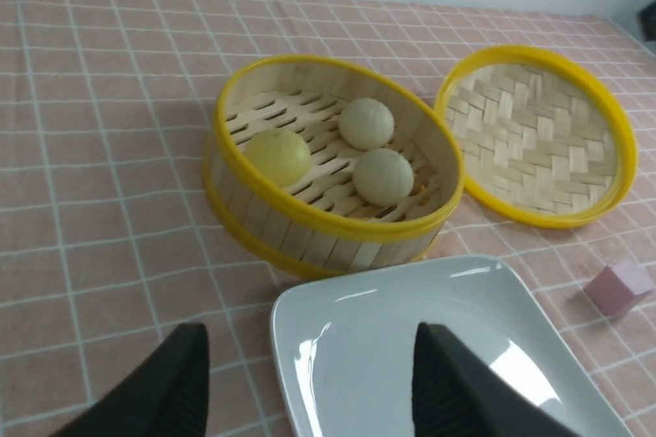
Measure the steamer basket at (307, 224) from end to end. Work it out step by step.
Physical span ≈ 19.5 cm
Endpoints: (214, 119), (443, 224)
Apparent span = sqrt((443 - 214)^2 + (224 - 119)^2) = 252 px
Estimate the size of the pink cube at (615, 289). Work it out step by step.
Physical span ≈ 5.1 cm
Endpoints: (597, 305), (641, 268)
Apparent span = sqrt((641 - 597)^2 + (305 - 268)^2) = 57 px
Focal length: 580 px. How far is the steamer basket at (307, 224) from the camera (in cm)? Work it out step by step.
Depth = focal length * physical span / apparent span = 580 * 19.5 / 252 = 44.9 cm
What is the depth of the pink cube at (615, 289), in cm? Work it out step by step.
Depth = focal length * physical span / apparent span = 580 * 5.1 / 57 = 51.9 cm
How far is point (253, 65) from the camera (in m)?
0.522
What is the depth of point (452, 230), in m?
0.536
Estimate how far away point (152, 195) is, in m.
0.461
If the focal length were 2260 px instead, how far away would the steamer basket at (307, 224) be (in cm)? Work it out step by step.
Depth = focal length * physical span / apparent span = 2260 * 19.5 / 252 = 174.9 cm
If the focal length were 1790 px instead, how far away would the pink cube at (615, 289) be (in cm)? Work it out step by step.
Depth = focal length * physical span / apparent span = 1790 * 5.1 / 57 = 160.2 cm
